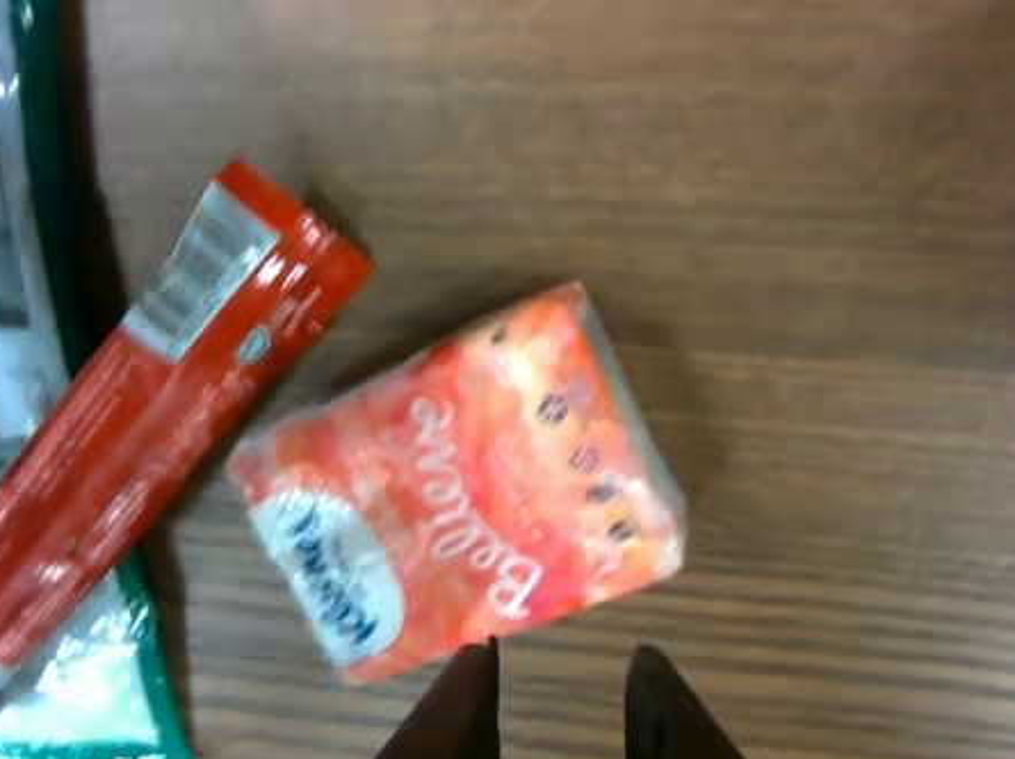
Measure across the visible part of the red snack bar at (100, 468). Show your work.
Actual size ≈ 2.8 cm
Edge pixels: (43, 423), (157, 514)
Size in pixels = √((157 − 43)² + (514 − 423)²) = 146 px
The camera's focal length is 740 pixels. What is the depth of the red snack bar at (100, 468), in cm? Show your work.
Distance = focal length × actual size / size in pixels = 740 × 2.8 / 146 = 14.2 cm
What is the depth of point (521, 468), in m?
0.123
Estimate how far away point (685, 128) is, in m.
0.137
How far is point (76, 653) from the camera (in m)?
0.175
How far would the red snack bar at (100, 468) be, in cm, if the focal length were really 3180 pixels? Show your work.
Distance = focal length × actual size / size in pixels = 3180 × 2.8 / 146 = 61.0 cm
